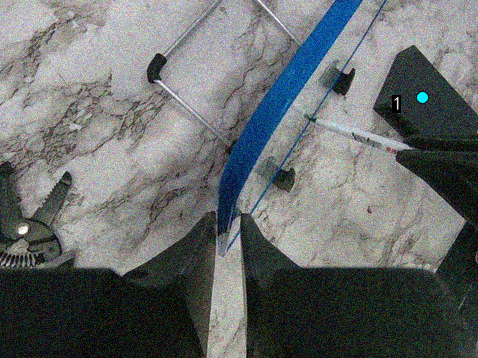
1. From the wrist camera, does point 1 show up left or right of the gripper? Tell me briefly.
Right, as far as I can tell.
